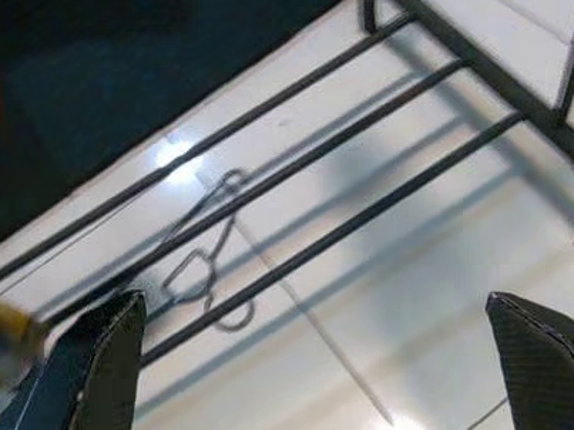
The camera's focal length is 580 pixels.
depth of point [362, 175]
89.1 cm

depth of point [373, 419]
70.8 cm

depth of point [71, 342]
8.8 cm

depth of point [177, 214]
94.3 cm

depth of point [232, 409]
76.1 cm

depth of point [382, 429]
70.0 cm

